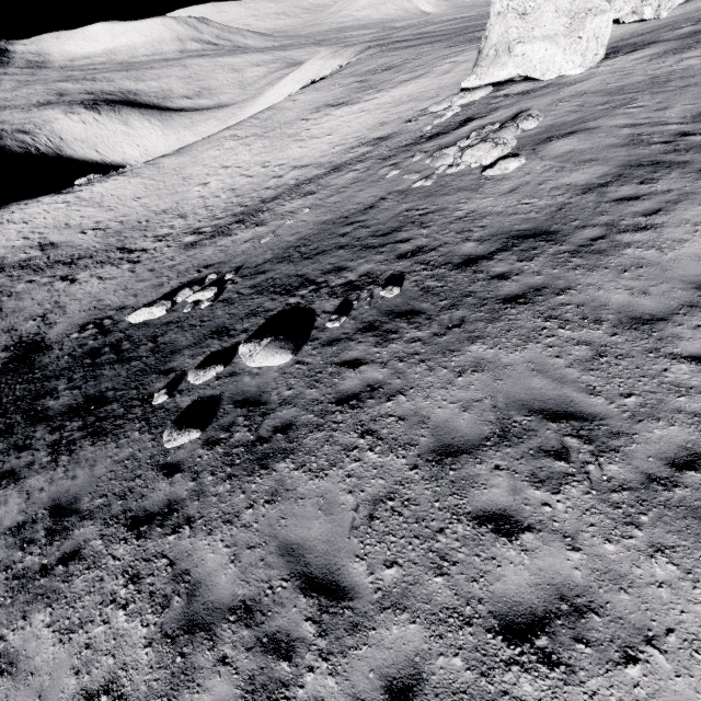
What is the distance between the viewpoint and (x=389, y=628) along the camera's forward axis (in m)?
3.90

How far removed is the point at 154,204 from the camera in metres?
32.9

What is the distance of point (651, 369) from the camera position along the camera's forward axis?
5320mm

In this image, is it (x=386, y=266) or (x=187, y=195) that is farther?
(x=187, y=195)

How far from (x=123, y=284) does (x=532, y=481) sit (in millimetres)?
23316

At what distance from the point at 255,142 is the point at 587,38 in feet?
95.2

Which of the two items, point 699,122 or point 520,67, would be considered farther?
point 520,67

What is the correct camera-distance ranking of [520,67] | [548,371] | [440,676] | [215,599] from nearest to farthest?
[440,676], [215,599], [548,371], [520,67]

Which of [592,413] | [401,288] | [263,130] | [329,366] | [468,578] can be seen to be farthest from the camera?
[263,130]

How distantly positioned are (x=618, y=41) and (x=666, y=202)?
2219cm

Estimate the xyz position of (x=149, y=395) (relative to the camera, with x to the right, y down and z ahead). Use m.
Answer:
(-5.44, 1.23, 9.48)

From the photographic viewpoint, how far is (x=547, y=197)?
33.9 ft

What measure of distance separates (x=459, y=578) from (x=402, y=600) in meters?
0.71

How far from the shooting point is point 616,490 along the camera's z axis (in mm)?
4258

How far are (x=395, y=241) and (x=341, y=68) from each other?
53.9 meters

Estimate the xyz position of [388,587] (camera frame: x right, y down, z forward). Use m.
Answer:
(0.45, 2.84, 4.20)

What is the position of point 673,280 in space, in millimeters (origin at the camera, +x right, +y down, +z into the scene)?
(5986, -1291, 6504)

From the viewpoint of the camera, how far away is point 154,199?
33656 millimetres

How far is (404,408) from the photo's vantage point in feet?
20.2

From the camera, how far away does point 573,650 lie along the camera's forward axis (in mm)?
3355

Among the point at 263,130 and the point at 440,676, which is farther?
the point at 263,130

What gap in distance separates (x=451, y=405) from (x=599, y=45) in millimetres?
23455

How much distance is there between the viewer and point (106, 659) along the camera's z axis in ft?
14.9
